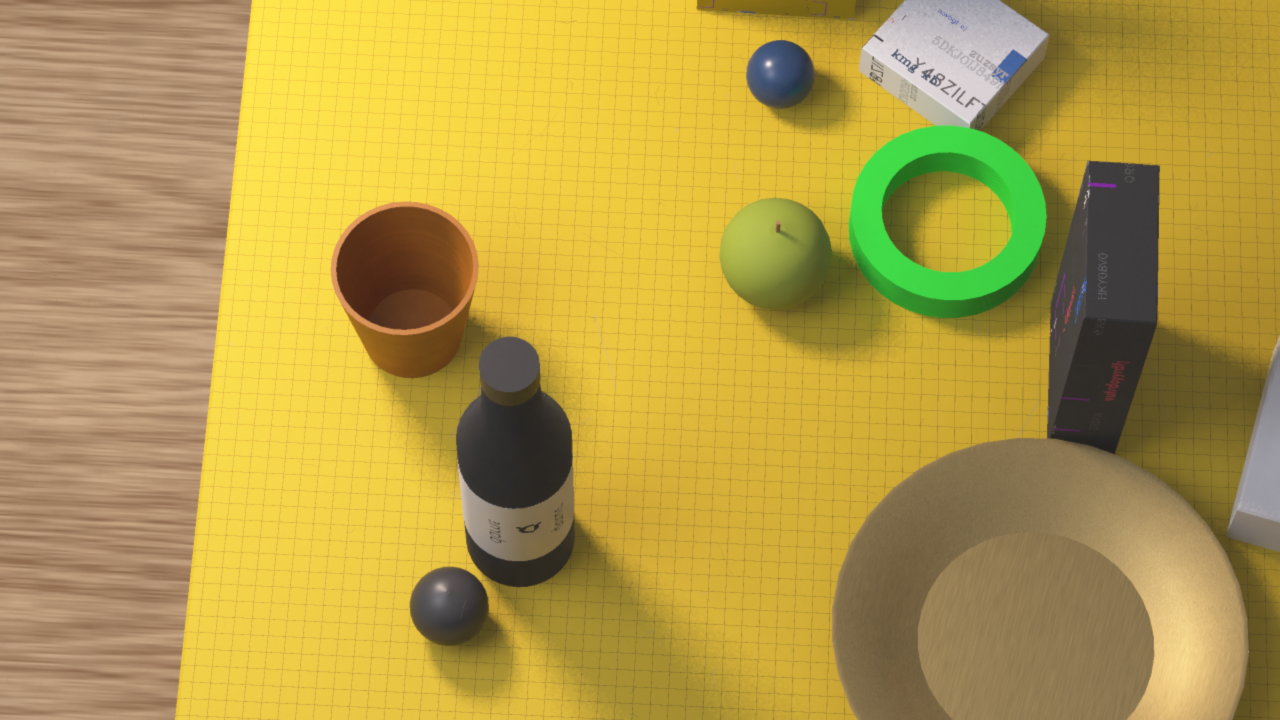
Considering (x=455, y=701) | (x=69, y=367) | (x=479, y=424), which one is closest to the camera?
(x=479, y=424)

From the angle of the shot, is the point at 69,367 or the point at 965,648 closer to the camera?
the point at 965,648

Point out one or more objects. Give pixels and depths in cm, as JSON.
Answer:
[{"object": "box", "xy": [954, 58], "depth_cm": 207.6}]

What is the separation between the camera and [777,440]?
2.009 meters

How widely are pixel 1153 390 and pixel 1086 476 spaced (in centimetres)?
7.6

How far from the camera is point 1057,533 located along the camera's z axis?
1.982 meters

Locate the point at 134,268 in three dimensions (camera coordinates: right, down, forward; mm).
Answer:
(-397, -72, 2836)

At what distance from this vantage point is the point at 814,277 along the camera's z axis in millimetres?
2005

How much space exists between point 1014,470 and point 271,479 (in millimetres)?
410

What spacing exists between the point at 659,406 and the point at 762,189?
0.149 meters

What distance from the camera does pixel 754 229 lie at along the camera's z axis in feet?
6.561

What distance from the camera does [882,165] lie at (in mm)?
2053

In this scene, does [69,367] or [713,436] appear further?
[69,367]

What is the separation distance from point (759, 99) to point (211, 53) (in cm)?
94.1

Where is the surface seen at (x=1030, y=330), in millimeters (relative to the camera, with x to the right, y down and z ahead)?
(221, -17, 2038)

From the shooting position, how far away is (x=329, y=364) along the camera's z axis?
6.647 ft

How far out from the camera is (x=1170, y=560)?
1967 millimetres

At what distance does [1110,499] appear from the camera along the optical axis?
198.0cm
